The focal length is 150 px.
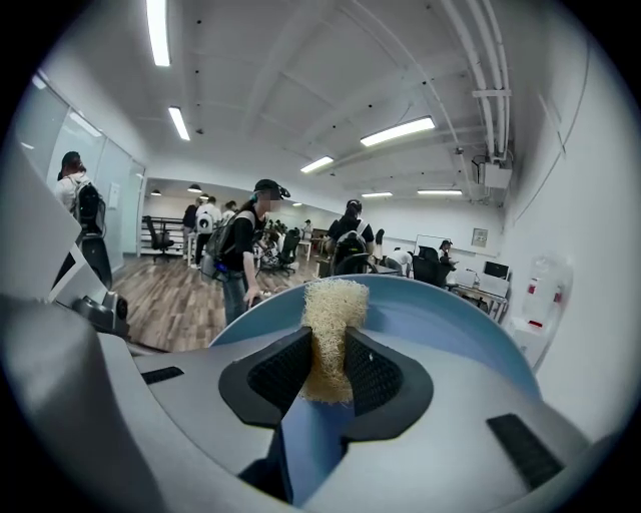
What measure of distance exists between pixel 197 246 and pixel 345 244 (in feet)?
11.235

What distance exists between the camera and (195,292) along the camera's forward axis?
193.8cm

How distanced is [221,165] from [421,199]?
662.4 centimetres

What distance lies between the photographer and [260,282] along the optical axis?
2.950 metres

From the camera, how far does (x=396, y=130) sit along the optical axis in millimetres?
1701

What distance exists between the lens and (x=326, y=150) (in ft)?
12.725

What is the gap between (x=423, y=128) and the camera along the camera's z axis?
1.464 metres

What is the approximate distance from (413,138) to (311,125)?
7.497 ft

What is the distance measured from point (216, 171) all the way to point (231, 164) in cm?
47.8

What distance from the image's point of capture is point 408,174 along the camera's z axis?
410.9 cm

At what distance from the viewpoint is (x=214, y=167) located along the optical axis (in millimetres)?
3342

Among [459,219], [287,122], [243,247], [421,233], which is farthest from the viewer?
[421,233]

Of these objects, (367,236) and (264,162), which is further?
(264,162)

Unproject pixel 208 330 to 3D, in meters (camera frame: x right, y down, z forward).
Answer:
(-1.307, 0.814, 1.306)

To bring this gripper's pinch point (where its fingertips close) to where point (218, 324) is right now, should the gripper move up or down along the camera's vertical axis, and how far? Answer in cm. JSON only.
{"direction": "down", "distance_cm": 74.9}

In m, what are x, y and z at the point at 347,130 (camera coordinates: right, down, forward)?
(0.432, -2.883, 2.890)

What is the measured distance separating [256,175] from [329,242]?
4120 mm

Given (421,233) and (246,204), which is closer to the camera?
(246,204)

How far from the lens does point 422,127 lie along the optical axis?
1.457m

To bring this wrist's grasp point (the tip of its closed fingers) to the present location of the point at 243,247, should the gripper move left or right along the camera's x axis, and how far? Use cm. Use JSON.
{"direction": "left", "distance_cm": 57.3}

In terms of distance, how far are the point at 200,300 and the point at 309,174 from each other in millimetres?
5019

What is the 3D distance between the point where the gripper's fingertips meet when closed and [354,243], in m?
1.269

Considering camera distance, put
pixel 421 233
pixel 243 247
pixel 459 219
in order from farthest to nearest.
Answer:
pixel 421 233
pixel 459 219
pixel 243 247

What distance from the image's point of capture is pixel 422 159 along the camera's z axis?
10.130 ft

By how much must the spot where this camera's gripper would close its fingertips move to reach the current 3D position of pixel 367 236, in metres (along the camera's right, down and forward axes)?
(0.402, -0.245, 1.400)

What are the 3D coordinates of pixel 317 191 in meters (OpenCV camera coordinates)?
(-0.387, -2.432, 5.482)

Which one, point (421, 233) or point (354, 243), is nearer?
point (354, 243)
